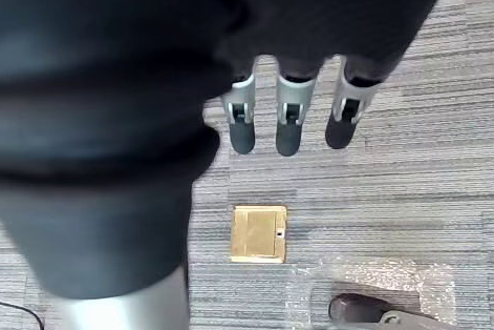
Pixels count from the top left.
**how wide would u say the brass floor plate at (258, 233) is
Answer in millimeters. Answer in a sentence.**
A gripper closing on the brass floor plate at (258, 233) needs an opening of about 111 mm.

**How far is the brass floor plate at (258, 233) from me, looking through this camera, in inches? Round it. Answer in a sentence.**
From the lens, the brass floor plate at (258, 233) is about 24 in away.

